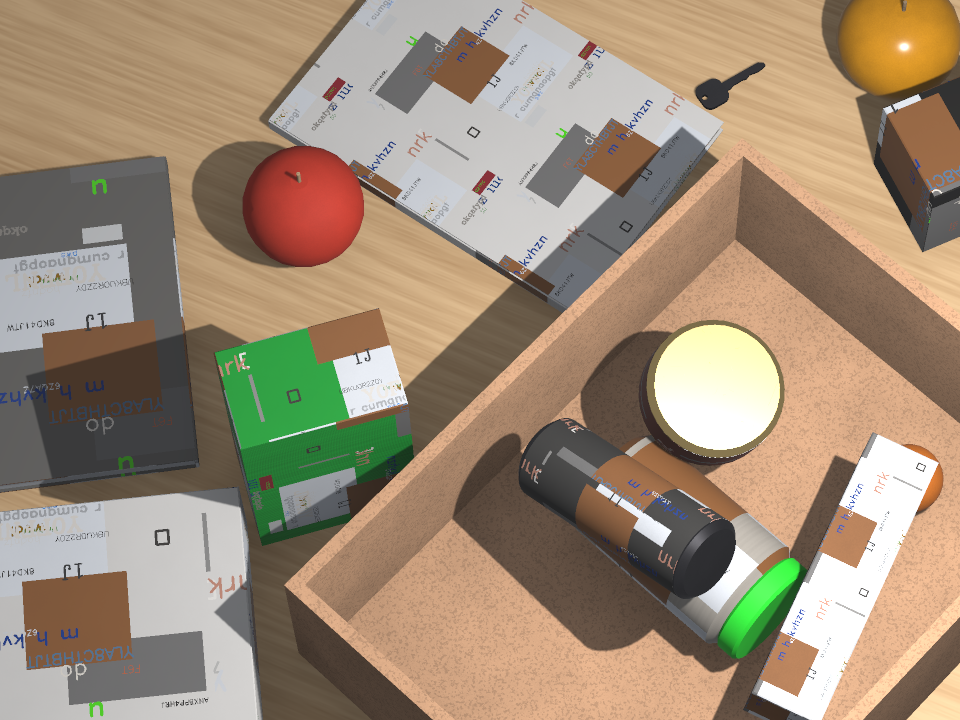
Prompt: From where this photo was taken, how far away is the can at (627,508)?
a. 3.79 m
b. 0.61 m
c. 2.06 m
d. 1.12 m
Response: c

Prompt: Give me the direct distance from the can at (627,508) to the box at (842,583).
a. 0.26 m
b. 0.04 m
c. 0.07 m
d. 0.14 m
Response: d

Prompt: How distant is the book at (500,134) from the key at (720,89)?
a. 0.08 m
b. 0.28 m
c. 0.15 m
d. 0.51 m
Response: c

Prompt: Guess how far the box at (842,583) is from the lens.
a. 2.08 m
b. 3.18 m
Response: a

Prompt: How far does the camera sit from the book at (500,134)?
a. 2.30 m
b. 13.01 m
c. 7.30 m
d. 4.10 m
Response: a

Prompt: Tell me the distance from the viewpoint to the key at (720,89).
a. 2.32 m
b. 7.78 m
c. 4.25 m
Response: a

